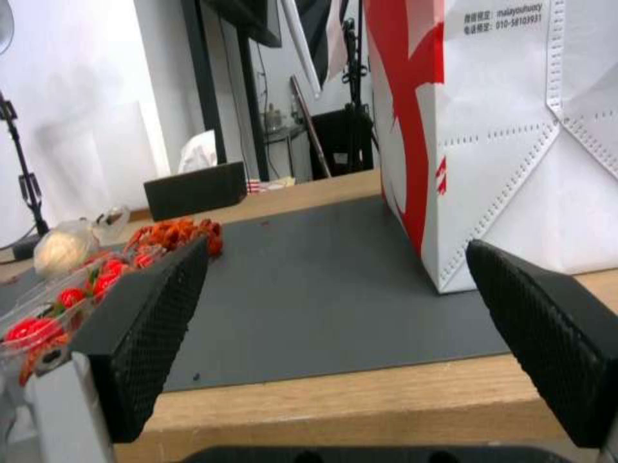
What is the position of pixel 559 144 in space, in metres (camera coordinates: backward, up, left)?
(-0.239, 0.051, -0.192)

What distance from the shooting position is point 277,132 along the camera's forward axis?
72.56 inches

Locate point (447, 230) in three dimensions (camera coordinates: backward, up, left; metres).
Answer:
(-0.252, 0.001, -0.111)

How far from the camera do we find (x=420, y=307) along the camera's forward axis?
257mm

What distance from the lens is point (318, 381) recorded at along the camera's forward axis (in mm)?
213

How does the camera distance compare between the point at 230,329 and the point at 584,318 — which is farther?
the point at 230,329

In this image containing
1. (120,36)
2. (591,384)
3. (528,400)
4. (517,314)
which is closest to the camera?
(591,384)

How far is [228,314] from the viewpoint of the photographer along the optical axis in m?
0.315

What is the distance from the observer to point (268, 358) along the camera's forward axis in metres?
0.245

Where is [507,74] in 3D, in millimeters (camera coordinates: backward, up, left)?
(-230, 87, -146)

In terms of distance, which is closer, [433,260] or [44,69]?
[433,260]

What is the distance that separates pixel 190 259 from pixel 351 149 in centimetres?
220.8

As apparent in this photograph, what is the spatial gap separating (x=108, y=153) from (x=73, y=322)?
2.173 ft

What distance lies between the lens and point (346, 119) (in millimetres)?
2560

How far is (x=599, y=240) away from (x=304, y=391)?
248 mm

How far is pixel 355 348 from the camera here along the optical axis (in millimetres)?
232

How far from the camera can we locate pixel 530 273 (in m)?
0.090

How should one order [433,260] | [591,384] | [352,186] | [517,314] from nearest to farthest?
[591,384] < [517,314] < [433,260] < [352,186]

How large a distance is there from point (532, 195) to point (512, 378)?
0.121m

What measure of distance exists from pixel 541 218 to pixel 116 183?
0.951m

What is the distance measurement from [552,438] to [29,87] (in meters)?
1.196

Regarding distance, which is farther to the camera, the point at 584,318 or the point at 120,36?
the point at 120,36

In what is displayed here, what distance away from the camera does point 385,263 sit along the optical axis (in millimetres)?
336
